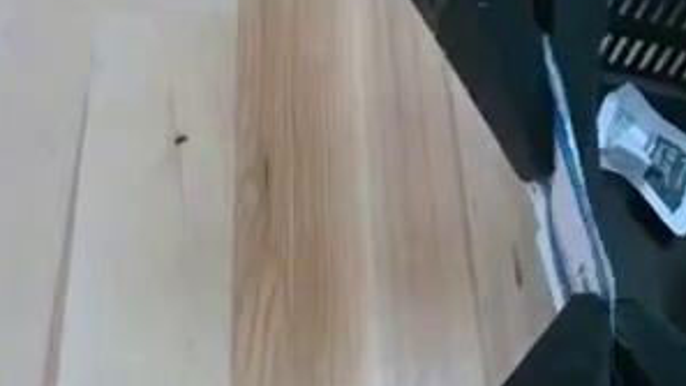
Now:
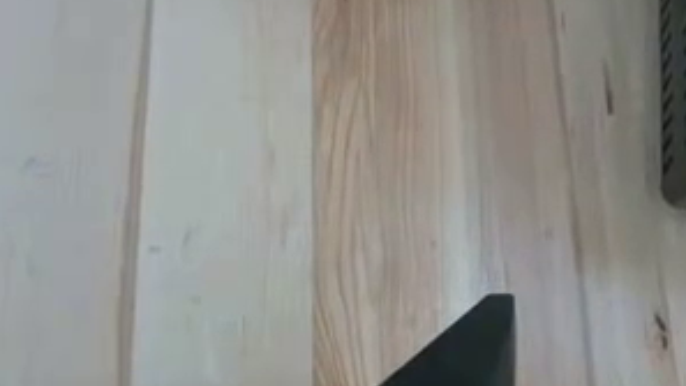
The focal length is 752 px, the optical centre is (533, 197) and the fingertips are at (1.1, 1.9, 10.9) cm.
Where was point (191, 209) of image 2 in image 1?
out of view
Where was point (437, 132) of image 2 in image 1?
[354, 314]
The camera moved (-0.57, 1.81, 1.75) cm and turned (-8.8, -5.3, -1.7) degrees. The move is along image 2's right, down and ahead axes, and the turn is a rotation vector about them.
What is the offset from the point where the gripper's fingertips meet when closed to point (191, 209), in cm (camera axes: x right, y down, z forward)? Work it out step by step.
In image 1: out of view, so can't triangulate
Depth ≈ 19.9 cm
Right of the camera = (x - centre x) * depth / focal length = (191 - 533) * 19.9 / 752 = -9.1 cm
Down from the camera = (y - centre y) * depth / focal length = (209 - 197) * 19.9 / 752 = 0.3 cm
Offset = (right, down, depth) - fingertips = (-9.1, 0.3, 19.9) - (1.1, 1.9, 10.9) = (-10.2, -1.6, 9.0) cm
Is that point where the fingertips would close? no
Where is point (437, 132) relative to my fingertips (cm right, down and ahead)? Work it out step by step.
In image 1: (354, 314)
Lens distortion: small
Without the rotation = (354, 314) rotated by (8.8, 5.3, 1.7) degrees = (426, 192)
Parallax in y = 192 - 132 = 60 px
Pixels from centre = 192 - 197 = -5 px
Depth = (focal length * move down - pixels from centre * move ahead) / parallax = (752 * 1.81 - (-5) * 1.75) / 60 = (1361.12 - (-8.75)) / 60 = 1369.87 / 60 = 22.8 cm
Right of the camera = (x - centre x) * depth / focal length = (437 - 533) * 22.8 / 752 = -2.9 cm
Down from the camera = (y - centre y) * depth / focal length = (132 - 197) * 22.8 / 752 = -2.0 cm
Offset = (right, down, depth) - fingertips = (-2.9, -2.0, 22.8) - (1.1, 1.9, 10.9) = (-4.0, -3.9, 11.9) cm
Is that point where the fingertips would close? no
